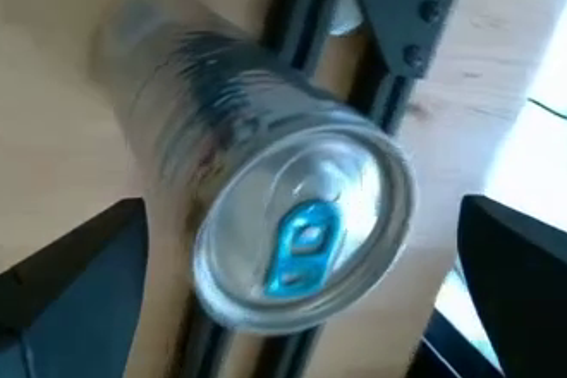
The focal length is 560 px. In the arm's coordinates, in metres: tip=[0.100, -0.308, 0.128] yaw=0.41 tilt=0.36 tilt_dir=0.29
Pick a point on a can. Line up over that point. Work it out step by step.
Can: at (279, 176)
Going straight down, the gripper lands at: (291, 219)
Error right in the picture ≈ -0.003 m
Error up in the picture ≈ 0.009 m
Picture right, in the arm's axes = (cos(yaw), sin(yaw)) = (cos(0.41), sin(0.41)) = (0.917, 0.399)
Picture up, in the arm's axes = (-sin(yaw), cos(yaw)) = (-0.399, 0.917)
Move = error right × picture right + error up × picture up = -0.003 × (0.917, 0.399) + 0.009 × (-0.399, 0.917) = (-0.006, 0.007) m
New position = tip + move = (0.100, -0.308) + (-0.006, 0.007) = (0.094, -0.301) m
Distance to move = √((-0.006)² + 0.007²) = 0.009 m
Already lined up (within 0.02 m)? 0.009 < 0.02, so yes
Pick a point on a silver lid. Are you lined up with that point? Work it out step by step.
Silver lid: at (303, 232)
Going straight down, the gripper lands at: (291, 219)
Error right in the picture ≈ 0.003 m
Error up in the picture ≈ -0.003 m
Picture right, in the arm's axes = (cos(yaw), sin(yaw)) = (cos(0.41), sin(0.41)) = (0.917, 0.399)
Picture up, in the arm's axes = (-sin(yaw), cos(yaw)) = (-0.399, 0.917)
Move = error right × picture right + error up × picture up = 0.003 × (0.917, 0.399) + (-0.003) × (-0.399, 0.917) = (0.004, -0.002) m
New position = tip + move = (0.100, -0.308) + (0.004, -0.002) = (0.104, -0.310) m
Distance to move = √(0.004² + (-0.002)²) = 0.004 m
Lined up (within 0.02 m)? 0.004 < 0.02, so yes
